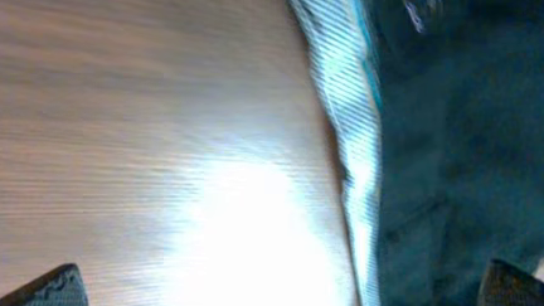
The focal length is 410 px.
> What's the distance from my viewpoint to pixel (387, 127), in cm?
Looks like 18.4 cm.
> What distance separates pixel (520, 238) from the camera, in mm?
Approximately 289 mm.
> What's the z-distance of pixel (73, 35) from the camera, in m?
Estimated at 0.114 m.
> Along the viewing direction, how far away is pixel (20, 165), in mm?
That's 123 mm.
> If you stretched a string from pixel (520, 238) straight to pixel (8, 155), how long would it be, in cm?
The distance is about 31.2 cm.
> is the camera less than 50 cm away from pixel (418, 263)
yes
